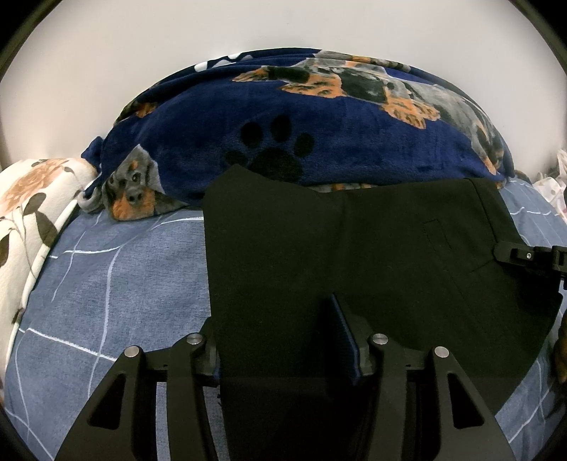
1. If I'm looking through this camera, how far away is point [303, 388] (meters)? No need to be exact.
0.09 m
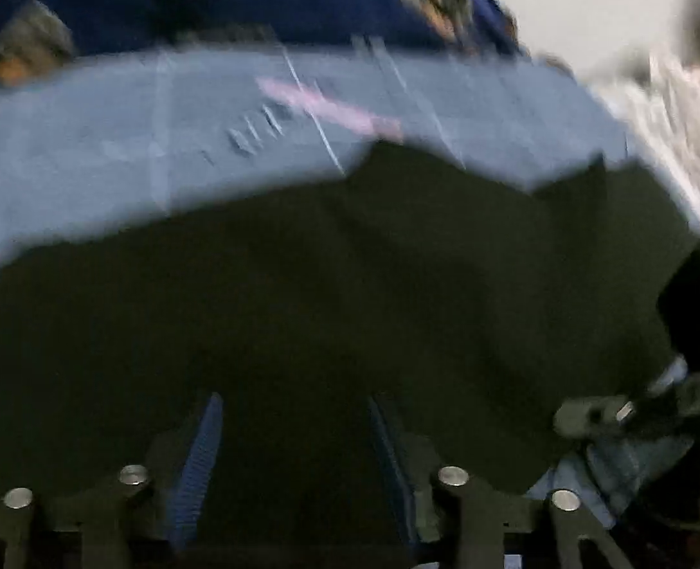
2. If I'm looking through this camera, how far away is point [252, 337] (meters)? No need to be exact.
0.16 m
